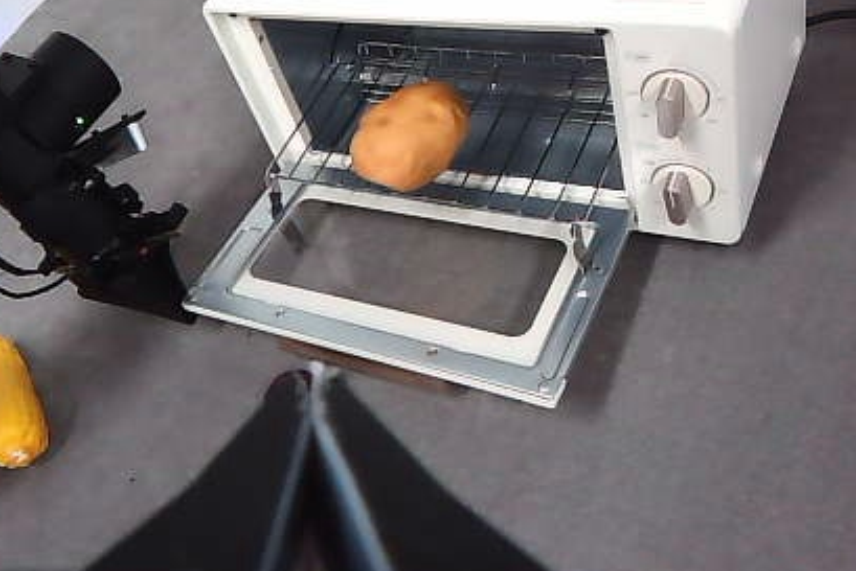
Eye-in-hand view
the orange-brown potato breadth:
0.065 m
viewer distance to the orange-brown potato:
0.617 m
